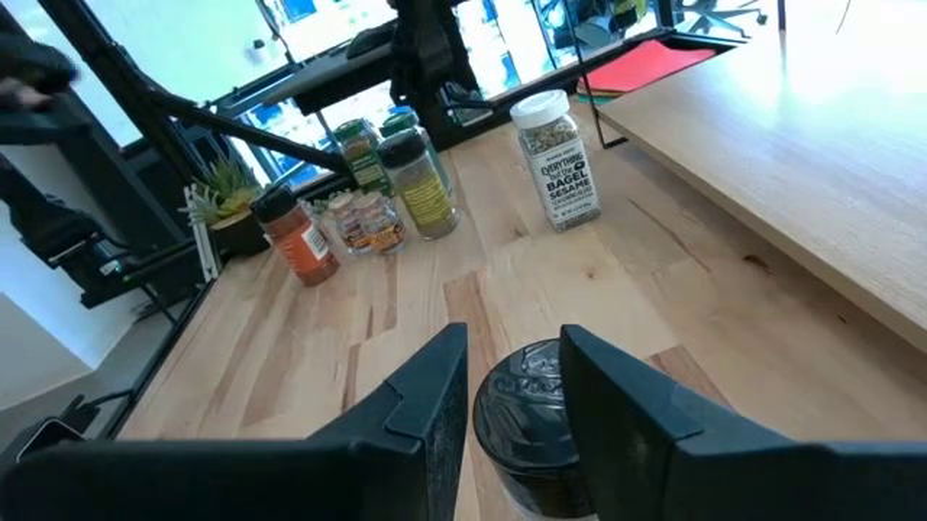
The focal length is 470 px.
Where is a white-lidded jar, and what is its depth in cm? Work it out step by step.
Pixel: (548, 130)
Edge pixels: (535, 94), (578, 225)
Size in the image = √((578 − 535)² + (225 − 94)²) = 138 px
True size ≈ 11.3 cm
Distance = focal length × true size ÷ size in the image = 470 × 11.3 ÷ 138 = 38.5 cm
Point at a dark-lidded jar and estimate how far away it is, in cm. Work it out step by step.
Pixel: (407, 159)
Edge pixels: (394, 134), (444, 235)
Size in the image = √((444 − 394)² + (235 − 134)²) = 113 px
True size ≈ 11.0 cm
Distance = focal length × true size ÷ size in the image = 470 × 11.0 ÷ 113 = 45.8 cm
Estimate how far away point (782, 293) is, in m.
0.26
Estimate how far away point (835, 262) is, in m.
0.21
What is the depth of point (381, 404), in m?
0.07
